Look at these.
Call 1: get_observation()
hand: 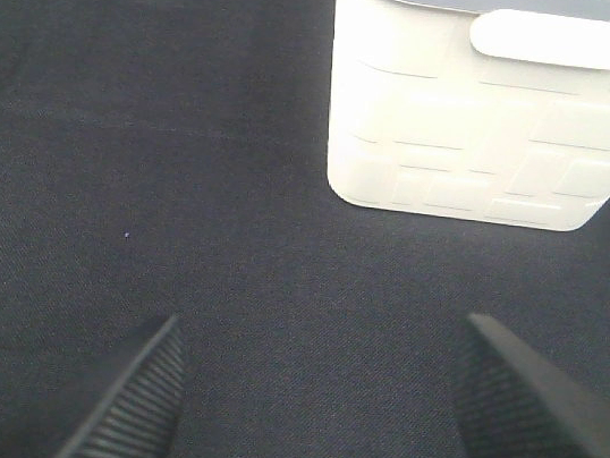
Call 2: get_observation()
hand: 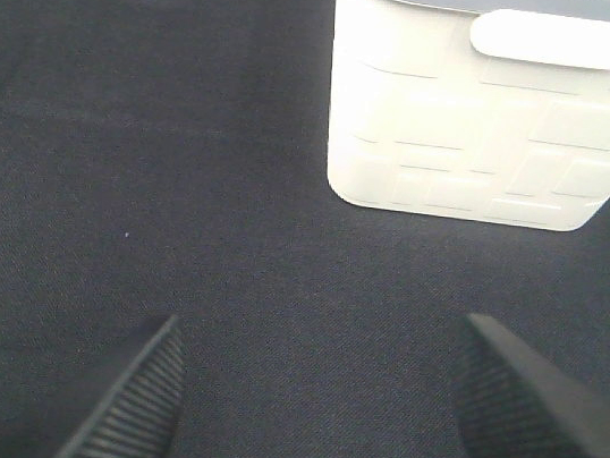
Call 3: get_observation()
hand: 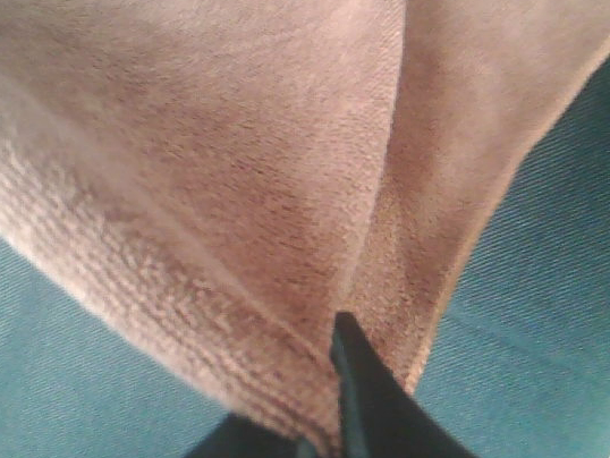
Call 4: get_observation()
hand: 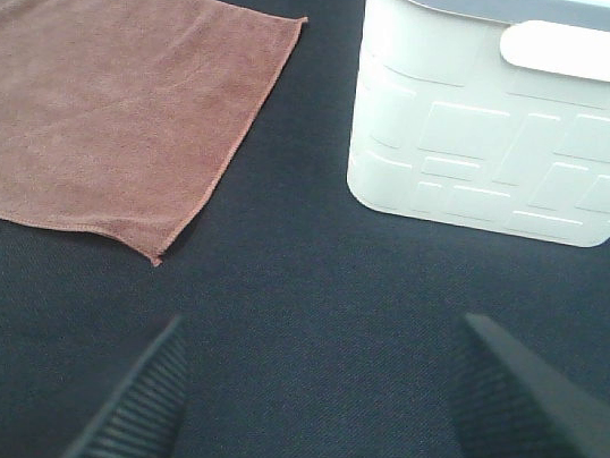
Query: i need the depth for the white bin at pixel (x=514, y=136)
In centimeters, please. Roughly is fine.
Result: 34 cm
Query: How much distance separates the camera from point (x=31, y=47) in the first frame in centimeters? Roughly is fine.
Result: 54 cm
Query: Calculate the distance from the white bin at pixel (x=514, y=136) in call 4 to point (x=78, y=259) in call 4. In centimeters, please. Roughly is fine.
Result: 30 cm
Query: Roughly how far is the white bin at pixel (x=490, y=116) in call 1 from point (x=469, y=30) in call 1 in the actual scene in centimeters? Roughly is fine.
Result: 7 cm
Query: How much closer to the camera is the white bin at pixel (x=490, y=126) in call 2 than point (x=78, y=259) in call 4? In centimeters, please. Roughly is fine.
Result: 6 cm
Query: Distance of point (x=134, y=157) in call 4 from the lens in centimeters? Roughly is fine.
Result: 46 cm
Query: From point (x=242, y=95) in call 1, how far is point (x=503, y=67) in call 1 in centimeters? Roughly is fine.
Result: 27 cm
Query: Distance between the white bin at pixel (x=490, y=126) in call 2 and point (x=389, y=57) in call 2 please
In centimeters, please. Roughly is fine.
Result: 8 cm
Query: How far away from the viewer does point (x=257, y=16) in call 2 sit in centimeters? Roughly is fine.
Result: 60 cm
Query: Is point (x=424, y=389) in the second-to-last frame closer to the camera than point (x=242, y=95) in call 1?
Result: yes
